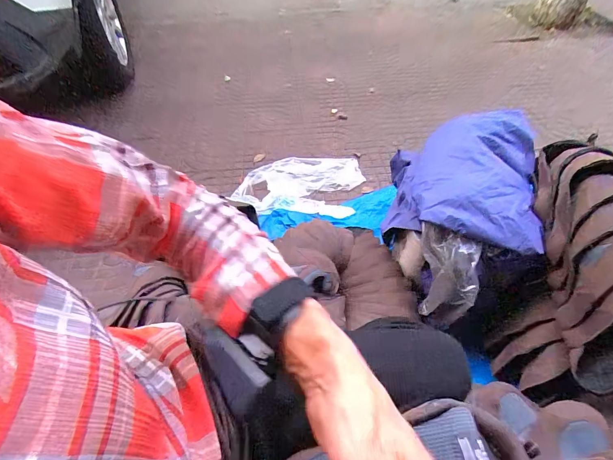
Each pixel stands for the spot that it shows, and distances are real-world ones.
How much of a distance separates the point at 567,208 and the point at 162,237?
2.229 feet

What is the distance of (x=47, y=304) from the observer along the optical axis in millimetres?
158

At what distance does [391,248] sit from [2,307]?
0.74m

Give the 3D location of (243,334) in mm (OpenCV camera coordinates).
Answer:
(-47, 77, 237)

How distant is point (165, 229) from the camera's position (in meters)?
0.26

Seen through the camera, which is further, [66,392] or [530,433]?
[530,433]

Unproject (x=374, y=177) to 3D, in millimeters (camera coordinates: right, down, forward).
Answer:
(260, -201, 1227)

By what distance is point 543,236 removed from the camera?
2.010ft

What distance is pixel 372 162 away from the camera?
1282 mm

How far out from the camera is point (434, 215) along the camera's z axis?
621 mm

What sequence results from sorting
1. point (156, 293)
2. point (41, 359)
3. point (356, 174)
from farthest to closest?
point (356, 174) > point (156, 293) > point (41, 359)

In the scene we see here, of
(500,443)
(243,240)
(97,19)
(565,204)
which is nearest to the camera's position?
(243,240)

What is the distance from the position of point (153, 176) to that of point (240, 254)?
0.09m

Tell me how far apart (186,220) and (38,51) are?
946 millimetres

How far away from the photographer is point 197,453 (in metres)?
0.28

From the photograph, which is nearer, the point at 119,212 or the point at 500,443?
the point at 119,212

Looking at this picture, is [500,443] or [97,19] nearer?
[500,443]

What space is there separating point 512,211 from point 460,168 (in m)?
0.13

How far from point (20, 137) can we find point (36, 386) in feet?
0.42

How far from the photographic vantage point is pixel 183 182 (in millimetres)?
275

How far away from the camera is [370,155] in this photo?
131.5cm

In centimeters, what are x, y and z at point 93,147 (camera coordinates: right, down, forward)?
(-14.3, -5.5, 21.2)

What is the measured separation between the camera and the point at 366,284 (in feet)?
2.36
